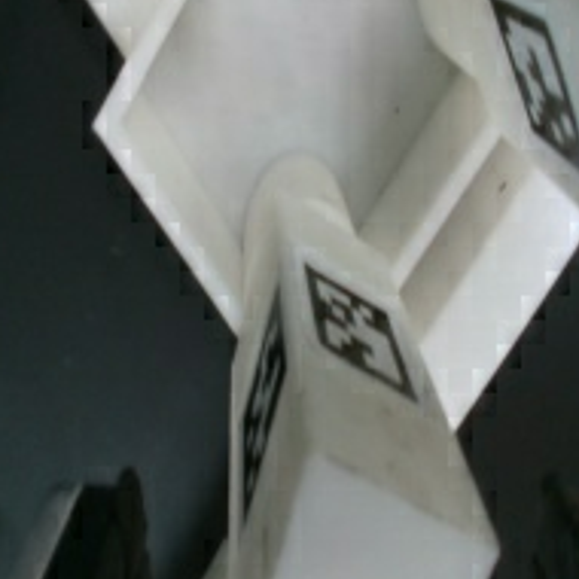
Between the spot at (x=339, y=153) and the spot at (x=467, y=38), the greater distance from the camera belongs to the spot at (x=339, y=153).
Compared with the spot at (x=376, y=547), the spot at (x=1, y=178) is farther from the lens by 2.8 inches.
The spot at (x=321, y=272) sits 4.0 inches from the camera.
